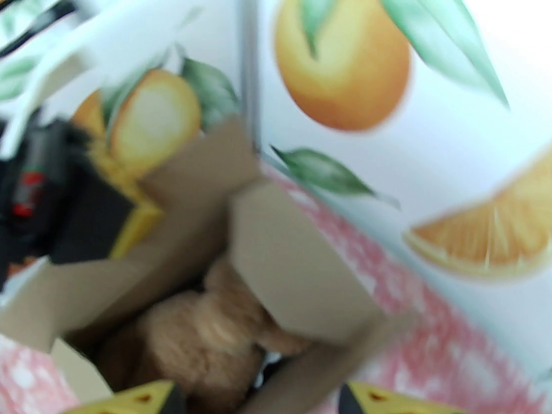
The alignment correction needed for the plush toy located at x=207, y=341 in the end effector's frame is 4.0 cm left and 8.4 cm down.
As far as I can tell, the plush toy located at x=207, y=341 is 22.6 cm from the camera.
